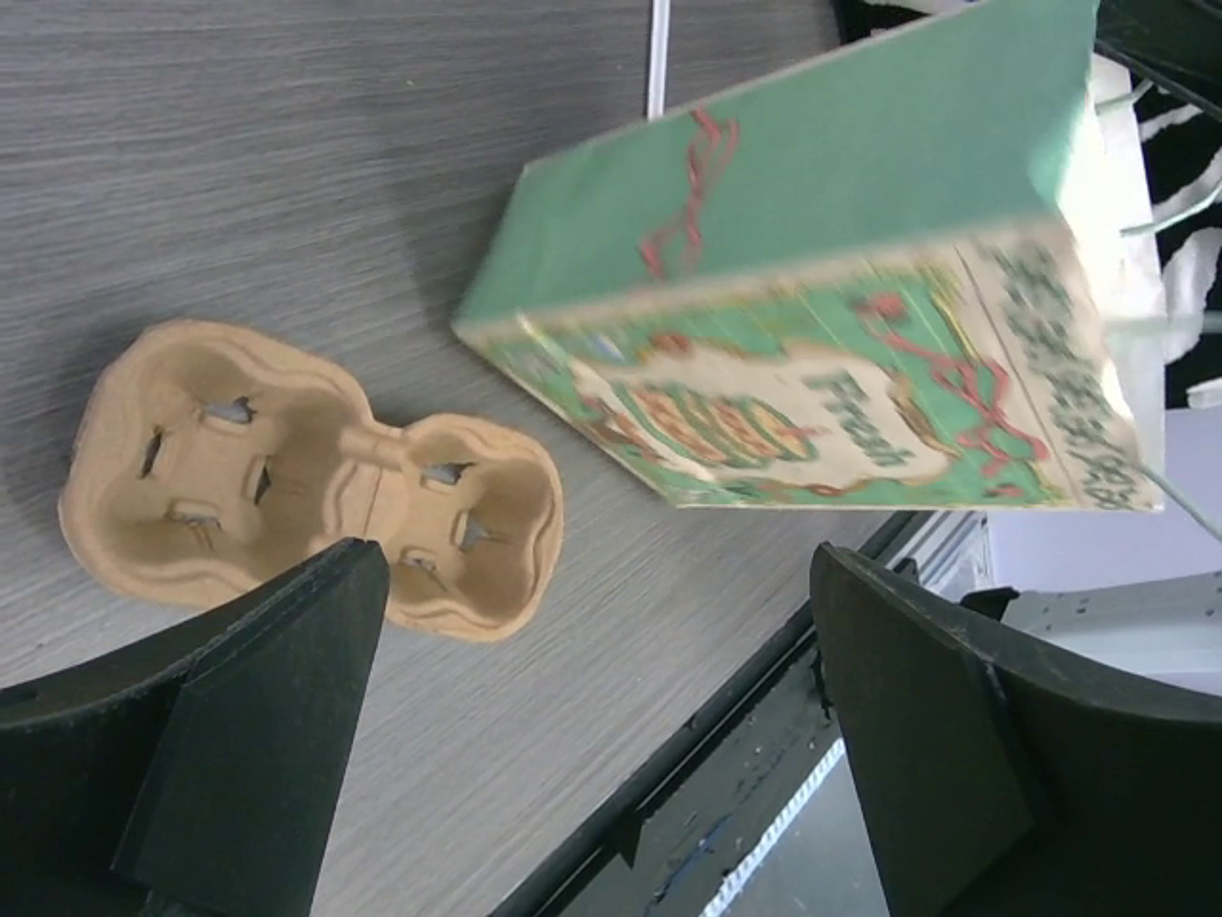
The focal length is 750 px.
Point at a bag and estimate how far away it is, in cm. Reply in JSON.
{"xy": [821, 287], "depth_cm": 25.4}
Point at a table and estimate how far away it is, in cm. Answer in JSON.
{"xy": [596, 574], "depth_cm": 47.2}
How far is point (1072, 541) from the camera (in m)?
0.879
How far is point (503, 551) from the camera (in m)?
0.388
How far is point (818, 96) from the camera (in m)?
0.271
